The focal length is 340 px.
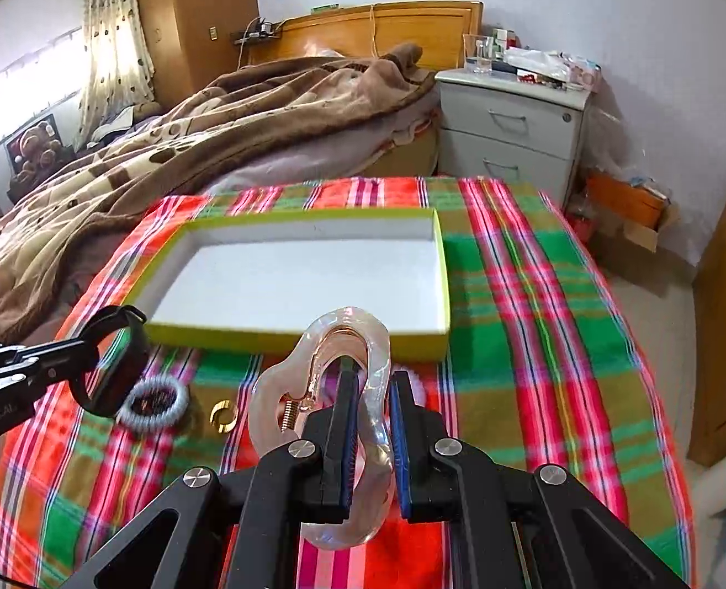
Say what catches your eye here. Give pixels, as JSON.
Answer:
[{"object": "pale spiral hair tie", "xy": [152, 401]}]

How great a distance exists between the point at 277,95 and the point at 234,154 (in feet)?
1.829

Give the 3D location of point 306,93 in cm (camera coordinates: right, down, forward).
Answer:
(-19.1, -66.6, 97.6)

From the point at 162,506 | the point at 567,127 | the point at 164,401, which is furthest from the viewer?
the point at 567,127

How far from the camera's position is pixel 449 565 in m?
0.131

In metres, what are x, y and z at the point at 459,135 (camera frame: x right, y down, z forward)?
(0.263, -0.438, 0.836)

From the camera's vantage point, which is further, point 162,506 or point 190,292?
point 190,292

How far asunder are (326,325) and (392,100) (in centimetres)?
80.8

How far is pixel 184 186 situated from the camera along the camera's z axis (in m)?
0.541

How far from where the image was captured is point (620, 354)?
0.679ft

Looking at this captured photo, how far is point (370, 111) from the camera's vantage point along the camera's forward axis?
718 mm

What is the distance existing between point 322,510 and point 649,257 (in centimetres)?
133.3

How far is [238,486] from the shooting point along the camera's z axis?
66 millimetres

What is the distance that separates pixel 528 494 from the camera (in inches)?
2.39

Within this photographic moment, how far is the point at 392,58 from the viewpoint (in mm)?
804

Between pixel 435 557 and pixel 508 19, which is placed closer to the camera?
pixel 435 557

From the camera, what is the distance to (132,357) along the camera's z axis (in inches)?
5.41

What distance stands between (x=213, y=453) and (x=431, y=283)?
0.213 metres
